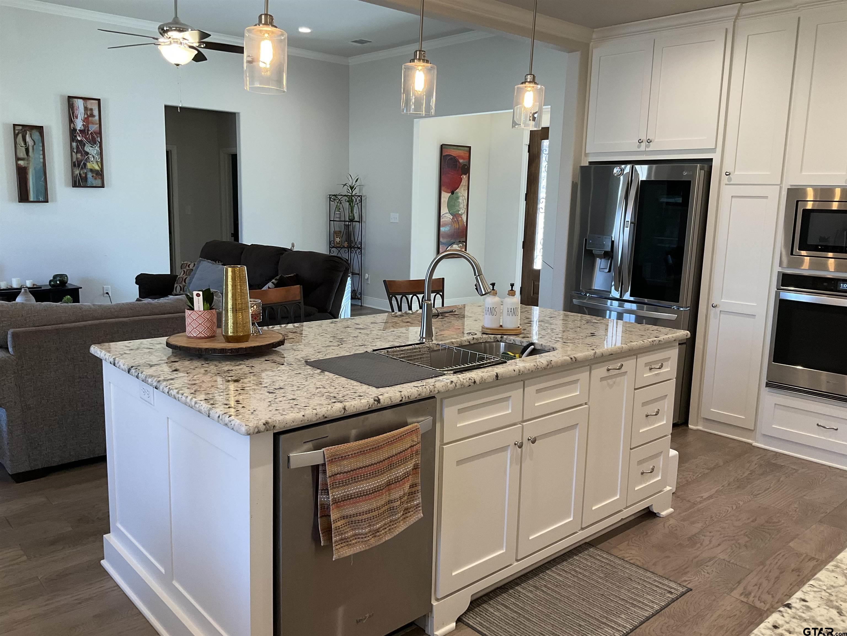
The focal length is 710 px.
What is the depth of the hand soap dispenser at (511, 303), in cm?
336.2
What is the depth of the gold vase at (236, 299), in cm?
271.8
